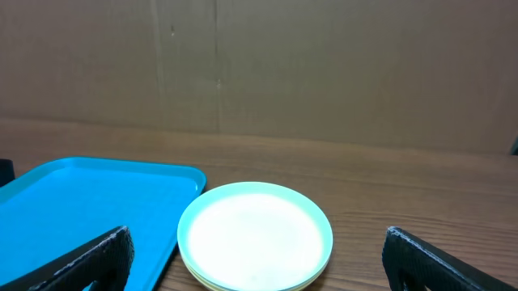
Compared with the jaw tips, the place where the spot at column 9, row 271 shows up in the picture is lower.
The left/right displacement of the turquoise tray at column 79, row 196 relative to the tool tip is 27.5 centimeters left.
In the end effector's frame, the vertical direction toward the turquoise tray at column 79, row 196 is down.
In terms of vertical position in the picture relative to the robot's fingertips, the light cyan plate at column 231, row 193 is further up.
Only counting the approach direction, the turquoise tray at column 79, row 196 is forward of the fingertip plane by 25.8 centimeters.
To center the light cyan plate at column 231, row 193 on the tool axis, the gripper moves 4.0 centimeters left and 15.7 centimeters down.
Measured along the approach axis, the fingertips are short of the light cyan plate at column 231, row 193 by 25.3 centimeters.
